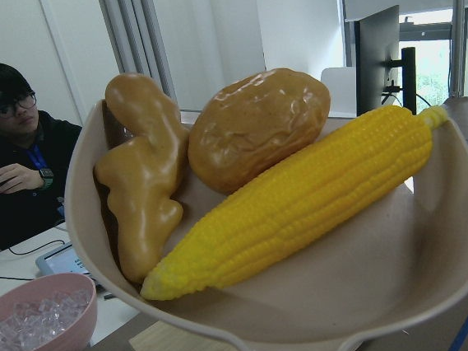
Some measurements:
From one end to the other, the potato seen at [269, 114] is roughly 78 mm.
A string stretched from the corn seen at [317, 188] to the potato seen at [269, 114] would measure 43 mm.
